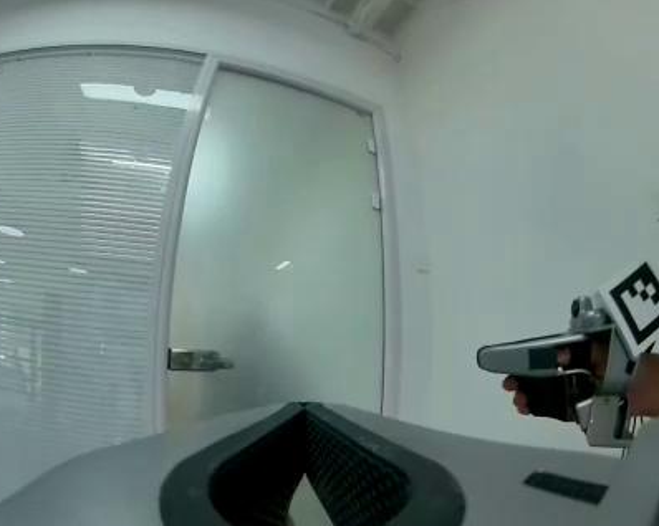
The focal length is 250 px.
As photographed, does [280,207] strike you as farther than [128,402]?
Yes

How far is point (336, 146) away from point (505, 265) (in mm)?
858

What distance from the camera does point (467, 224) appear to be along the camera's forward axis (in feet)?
3.409

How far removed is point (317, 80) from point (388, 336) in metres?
1.238

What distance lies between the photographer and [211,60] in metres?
0.859

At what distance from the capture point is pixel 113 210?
61.9 centimetres

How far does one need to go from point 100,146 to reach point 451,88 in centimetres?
159.3

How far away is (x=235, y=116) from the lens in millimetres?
901

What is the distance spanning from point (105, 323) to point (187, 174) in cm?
56.3

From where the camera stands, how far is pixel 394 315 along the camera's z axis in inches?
40.54

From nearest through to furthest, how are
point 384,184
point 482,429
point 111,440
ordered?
1. point 111,440
2. point 482,429
3. point 384,184

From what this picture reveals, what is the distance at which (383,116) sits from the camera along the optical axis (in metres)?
1.257

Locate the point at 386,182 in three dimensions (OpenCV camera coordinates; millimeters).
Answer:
(270, -376, 1158)

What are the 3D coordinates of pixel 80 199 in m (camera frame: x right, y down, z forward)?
(-0.787, -0.228, 0.567)

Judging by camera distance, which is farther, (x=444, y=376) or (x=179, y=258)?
(x=444, y=376)

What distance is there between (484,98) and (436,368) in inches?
49.47

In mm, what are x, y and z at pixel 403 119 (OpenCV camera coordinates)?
(431, -815, 1334)

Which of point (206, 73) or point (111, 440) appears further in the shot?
point (206, 73)

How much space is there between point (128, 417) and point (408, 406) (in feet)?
3.511

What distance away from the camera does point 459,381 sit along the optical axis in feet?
3.077

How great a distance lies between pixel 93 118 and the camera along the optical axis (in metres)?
0.611

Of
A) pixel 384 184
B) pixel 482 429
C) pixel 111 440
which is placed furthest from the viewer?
pixel 384 184

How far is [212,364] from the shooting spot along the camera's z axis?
2.306 ft
